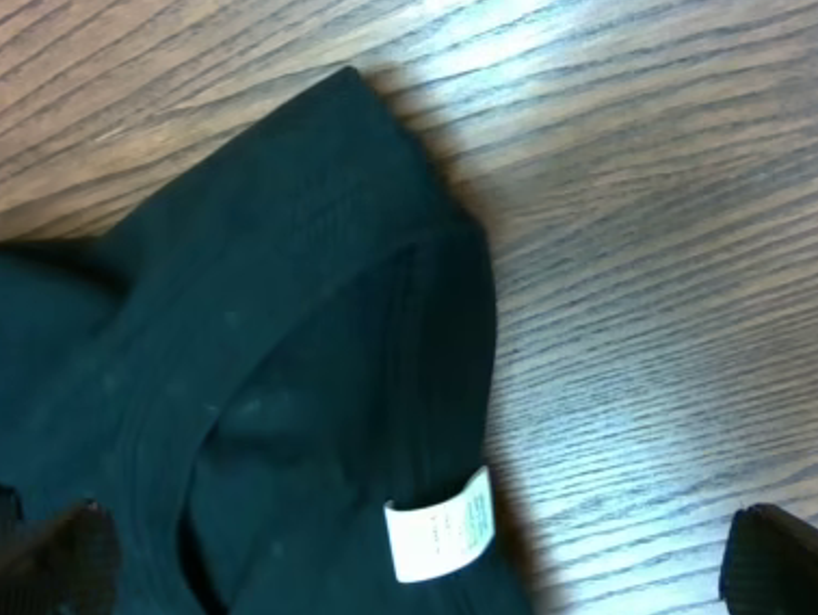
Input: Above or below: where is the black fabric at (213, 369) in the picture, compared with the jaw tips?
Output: above
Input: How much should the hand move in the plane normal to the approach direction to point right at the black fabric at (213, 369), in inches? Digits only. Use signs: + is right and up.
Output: [-2.8, -2.1]
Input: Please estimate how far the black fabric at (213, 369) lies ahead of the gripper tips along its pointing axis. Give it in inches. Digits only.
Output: 5.2
